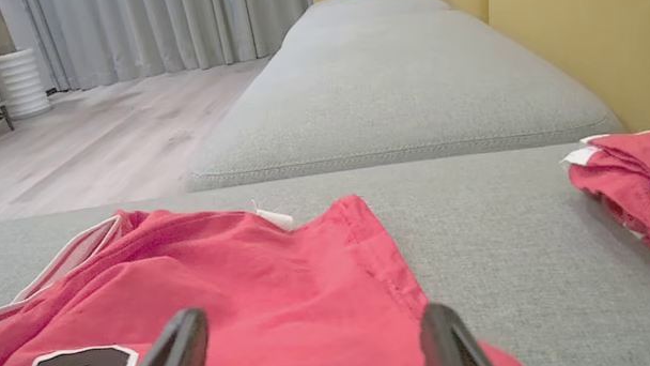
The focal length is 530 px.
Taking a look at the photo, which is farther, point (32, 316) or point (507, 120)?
point (507, 120)

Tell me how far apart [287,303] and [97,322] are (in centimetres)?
8.7

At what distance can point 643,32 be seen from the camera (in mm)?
649

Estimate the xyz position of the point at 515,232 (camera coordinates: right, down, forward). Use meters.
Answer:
(0.113, 0.030, 0.315)

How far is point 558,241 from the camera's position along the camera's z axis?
0.302 m

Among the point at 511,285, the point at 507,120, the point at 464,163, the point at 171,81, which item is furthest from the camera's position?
the point at 171,81

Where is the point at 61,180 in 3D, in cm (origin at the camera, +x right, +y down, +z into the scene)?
(-98.3, -1.1, 195.8)

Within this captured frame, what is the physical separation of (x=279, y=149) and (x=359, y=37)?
61.3 centimetres

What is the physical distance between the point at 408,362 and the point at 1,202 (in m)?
2.025

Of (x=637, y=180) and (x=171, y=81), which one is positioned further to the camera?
(x=171, y=81)

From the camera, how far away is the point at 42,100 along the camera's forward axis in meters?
3.305

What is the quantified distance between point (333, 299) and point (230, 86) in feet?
9.642

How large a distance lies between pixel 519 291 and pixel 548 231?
0.066m

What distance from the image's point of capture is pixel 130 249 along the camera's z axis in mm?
260

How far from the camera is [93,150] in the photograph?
7.437 feet

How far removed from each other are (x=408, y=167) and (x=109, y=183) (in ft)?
5.182

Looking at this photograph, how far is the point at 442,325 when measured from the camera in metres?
0.096

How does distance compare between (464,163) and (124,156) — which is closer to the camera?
(464,163)

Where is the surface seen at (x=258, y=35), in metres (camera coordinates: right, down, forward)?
(-0.459, -0.979, 3.801)

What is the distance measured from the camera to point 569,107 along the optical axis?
0.665 metres

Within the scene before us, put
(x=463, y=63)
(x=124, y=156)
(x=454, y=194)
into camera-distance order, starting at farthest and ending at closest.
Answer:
(x=124, y=156), (x=463, y=63), (x=454, y=194)

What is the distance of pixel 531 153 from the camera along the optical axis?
459 mm

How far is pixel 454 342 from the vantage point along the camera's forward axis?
92mm
